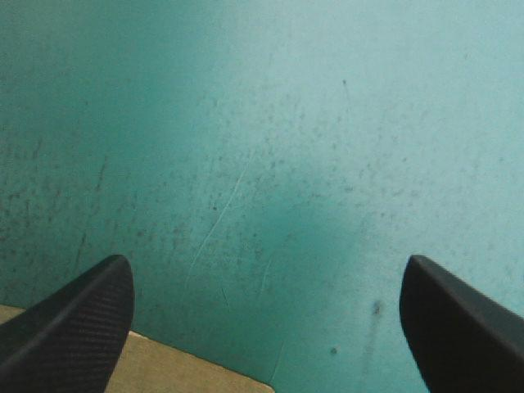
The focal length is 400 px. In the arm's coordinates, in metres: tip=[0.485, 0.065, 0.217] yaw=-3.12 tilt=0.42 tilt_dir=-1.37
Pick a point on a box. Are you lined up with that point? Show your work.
Box: pixel (123, 368)
Where the gripper would land: (279, 239)
Error right in the picture ≈ -0.098 m
Error up in the picture ≈ -0.084 m
Picture right, in the arm's axes = (cos(yaw), sin(yaw)) = (cos(-3.12), sin(-3.12)) = (-1.000, -0.022)
Picture up, in the arm's axes = (-sin(yaw), cos(yaw)) = (0.022, -1.000)
Move = error right × picture right + error up × picture up = -0.098 × (-1.000, -0.022) + (-0.084) × (0.022, -1.000) = (0.096, 0.086) m
Goal = tip + move = (0.485, 0.065) + (0.096, 0.086) = (0.581, 0.151) m
Length of the move = √(0.096² + 0.086²) = 0.129 m
Lined up (within 0.02 m)? 0.129 ≥ 0.02, so no
